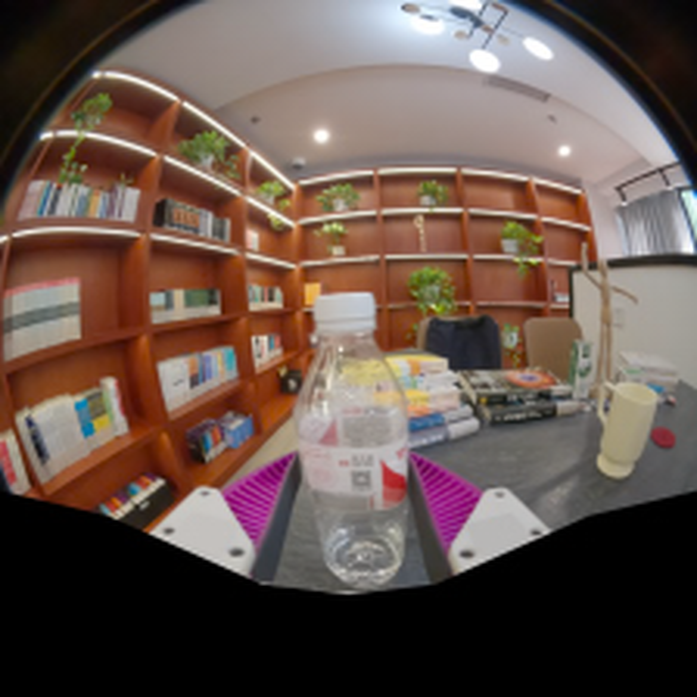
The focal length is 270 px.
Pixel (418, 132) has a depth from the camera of 165 centimetres.
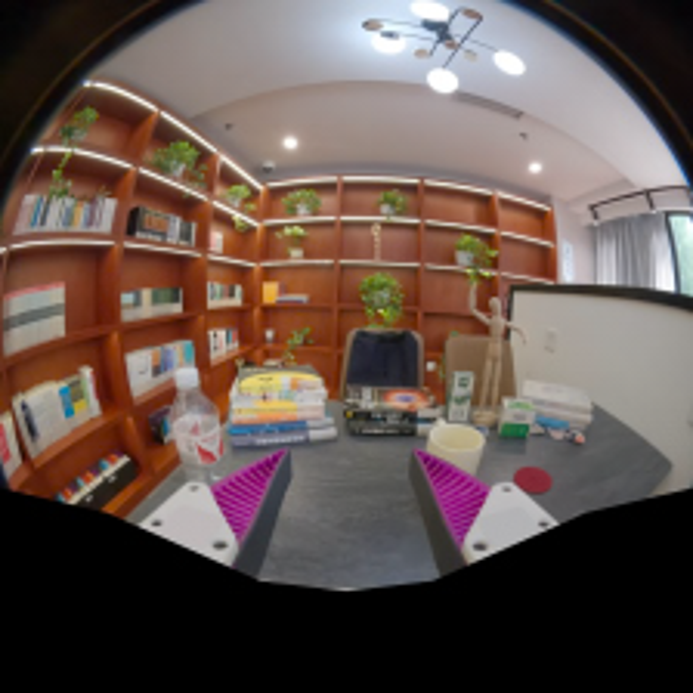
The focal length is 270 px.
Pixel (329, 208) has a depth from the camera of 250 centimetres.
